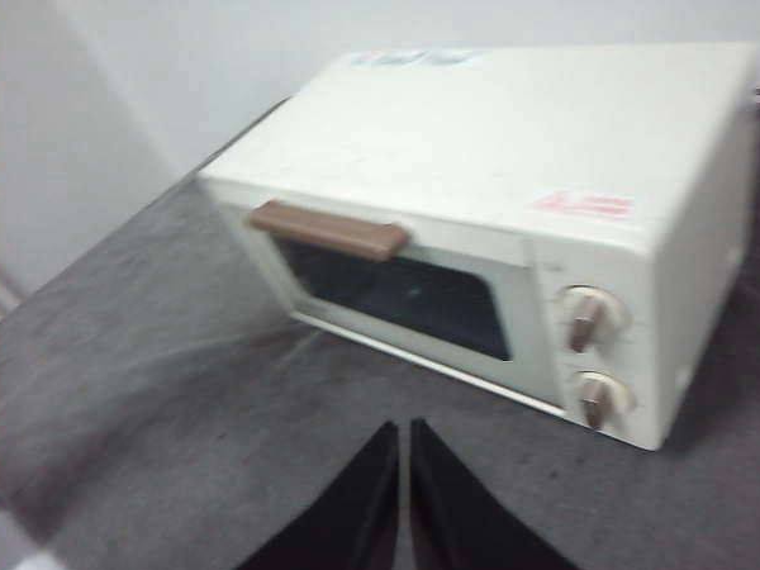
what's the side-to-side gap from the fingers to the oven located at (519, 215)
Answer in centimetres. 6.3 centimeters right
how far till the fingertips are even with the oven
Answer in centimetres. 19.8 centimeters
